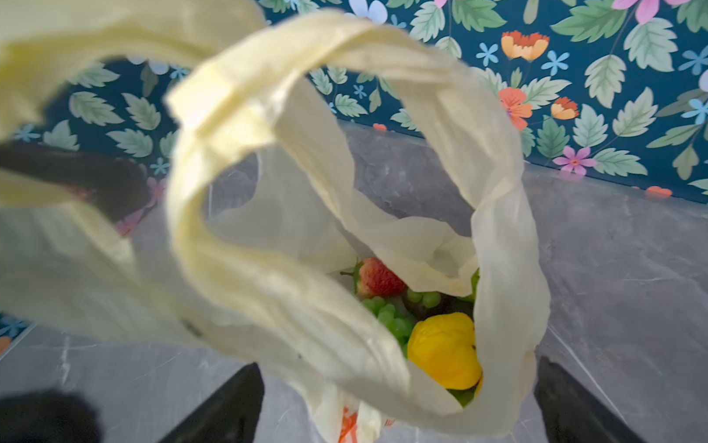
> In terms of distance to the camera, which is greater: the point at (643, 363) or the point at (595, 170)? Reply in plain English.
Looks like the point at (595, 170).
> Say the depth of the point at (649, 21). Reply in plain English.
It's about 28.2 centimeters away.
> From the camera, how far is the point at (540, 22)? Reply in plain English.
Approximately 34.3 centimeters.
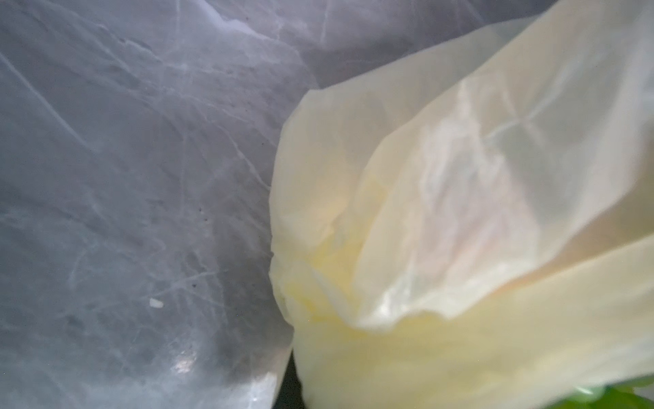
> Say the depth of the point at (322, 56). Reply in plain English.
It's about 11.5 centimeters away.
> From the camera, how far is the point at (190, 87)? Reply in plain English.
Approximately 10.3 centimeters.
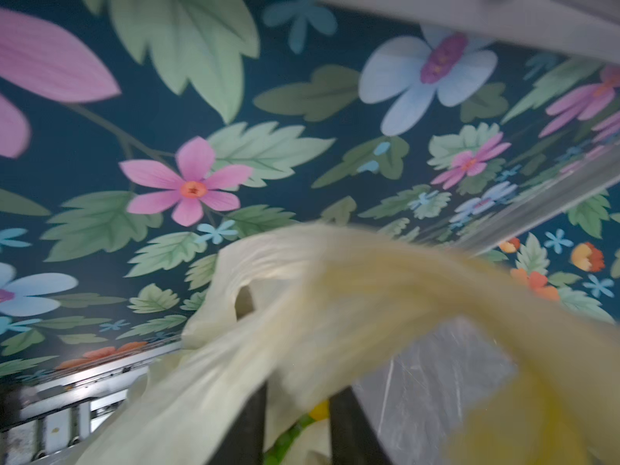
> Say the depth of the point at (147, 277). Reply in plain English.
It's about 21.6 centimeters away.
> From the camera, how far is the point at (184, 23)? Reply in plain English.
Approximately 8.5 centimeters.
